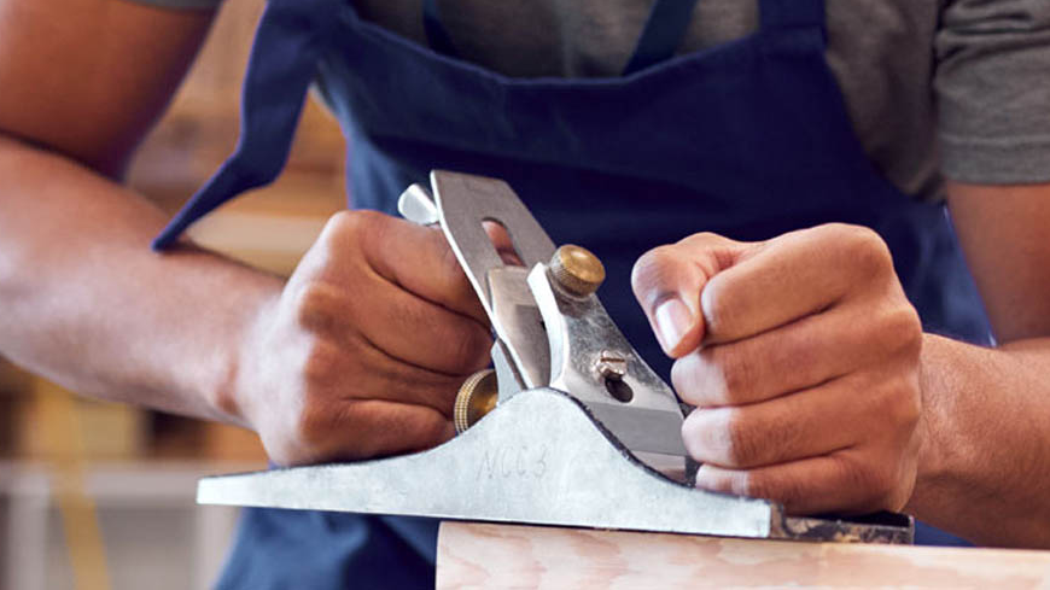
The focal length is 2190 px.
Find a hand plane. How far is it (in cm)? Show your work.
Position in the image: (540, 408)
Edges: (198, 483), (911, 536)
Size in pixels = sqrt((911 - 198)^2 + (536 - 483)^2) = 715 px
Actual size ≈ 23.5 cm
Distance from the camera = focal length * actual size / size in pixels = 2190 * 23.5 / 715 = 72.0 cm
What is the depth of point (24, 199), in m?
0.970
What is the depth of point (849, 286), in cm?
66.2
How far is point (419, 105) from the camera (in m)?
0.962
